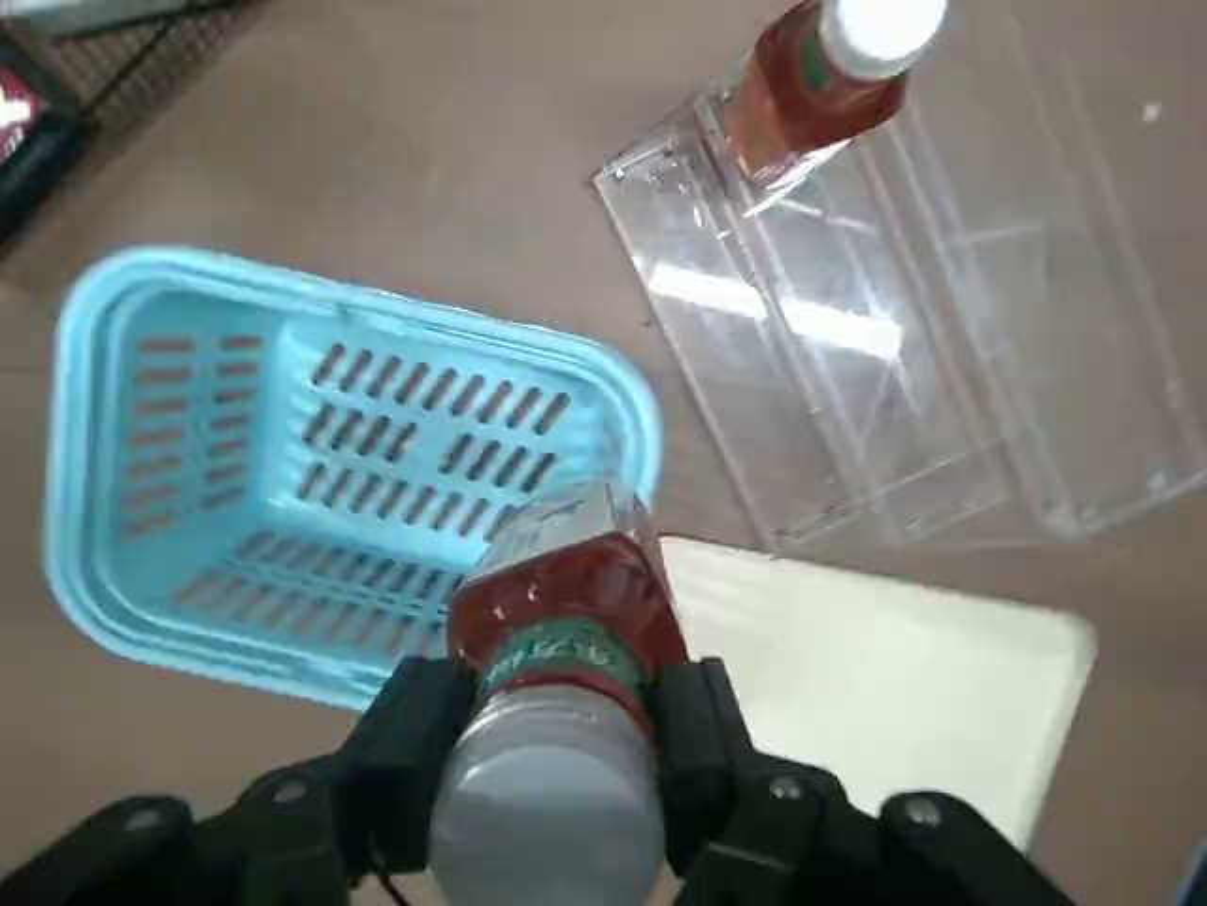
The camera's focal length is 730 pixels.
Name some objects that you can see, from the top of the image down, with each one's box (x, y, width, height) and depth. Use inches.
1. black wire mesh basket: [0, 0, 258, 249], 20.4 in
2. clear acrylic organizer: [596, 0, 611, 553], 21.3 in
3. blue plastic basket: [43, 249, 619, 457], 22.3 in
4. white cutting board: [662, 538, 434, 309], 23.5 in

